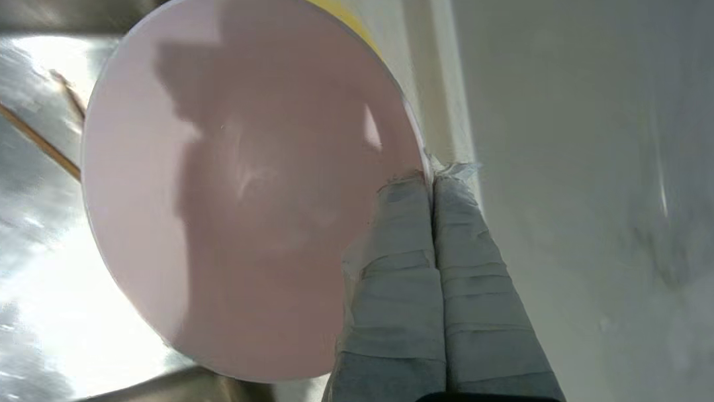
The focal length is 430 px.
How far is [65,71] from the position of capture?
1.365ft

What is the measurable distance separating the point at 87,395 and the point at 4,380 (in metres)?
0.072

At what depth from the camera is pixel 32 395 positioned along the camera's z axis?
1.394 ft

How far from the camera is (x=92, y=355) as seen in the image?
0.439m

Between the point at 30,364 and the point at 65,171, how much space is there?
190 mm

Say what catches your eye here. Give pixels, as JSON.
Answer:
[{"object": "pale-pink bowl", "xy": [243, 185]}]

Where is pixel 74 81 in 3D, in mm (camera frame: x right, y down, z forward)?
(-264, -111, 418)

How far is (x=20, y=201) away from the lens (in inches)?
16.44

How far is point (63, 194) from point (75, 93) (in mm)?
97

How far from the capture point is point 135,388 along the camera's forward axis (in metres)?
0.441

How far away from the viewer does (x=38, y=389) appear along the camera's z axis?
42.6 cm

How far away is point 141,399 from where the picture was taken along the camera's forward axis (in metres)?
0.438

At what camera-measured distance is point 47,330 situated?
43.2 cm

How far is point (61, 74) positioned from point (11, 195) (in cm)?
12.1

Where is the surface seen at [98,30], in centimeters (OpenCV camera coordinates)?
(-24.4, -16.2, 42.3)
